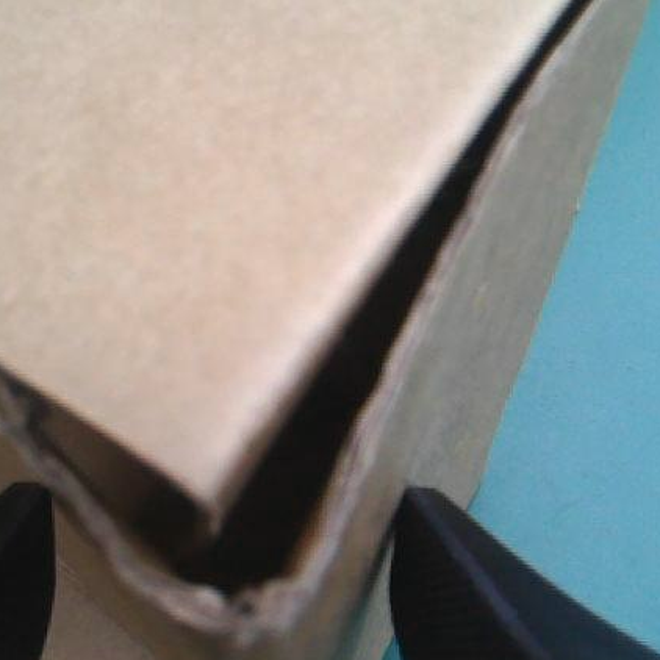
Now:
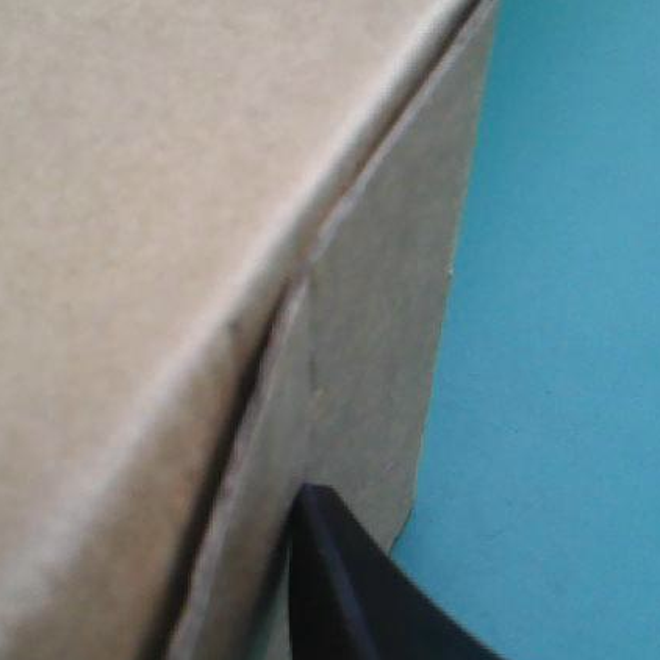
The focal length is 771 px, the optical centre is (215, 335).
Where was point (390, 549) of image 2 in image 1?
[463, 513]
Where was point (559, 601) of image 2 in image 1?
[633, 574]
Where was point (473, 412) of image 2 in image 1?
[551, 384]
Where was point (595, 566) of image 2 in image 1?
out of view
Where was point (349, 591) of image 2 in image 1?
on the gripper
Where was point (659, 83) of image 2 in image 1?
out of view
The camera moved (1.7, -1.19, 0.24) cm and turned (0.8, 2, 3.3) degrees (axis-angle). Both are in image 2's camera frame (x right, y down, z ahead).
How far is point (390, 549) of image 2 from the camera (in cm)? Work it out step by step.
Match in image 1: (463, 513)
Lens distortion: small
Corrected for the turn = (463, 513) rotated by (-0.8, -2, -3.3) degrees = (444, 509)
Parallax in x = 444 - 390 = 54 px
Pixels from centre = 444 - 215 = 229 px
Depth = (focal length · move right - pixels from centre · move ahead) / parallax = (771 · 1.7 - 229 · 0.24) / 54 = (1310.7 - 54.96) / 54 = 1255.74 / 54 = 23.3 cm
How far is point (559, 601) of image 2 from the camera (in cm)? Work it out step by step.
Match in image 1: (633, 574)
Lens distortion: small
Corrected for the turn = (633, 574) rotated by (-0.8, -2, -3.3) degrees = (614, 558)
Parallax in x = 614 - 559 = 55 px
Pixels from centre = 614 - 215 = 399 px
Depth = (focal length · move right - pixels from centre · move ahead) / parallax = (771 · 1.7 - 399 · 0.24) / 55 = (1310.7 - 95.76) / 55 = 1214.94 / 55 = 22.1 cm
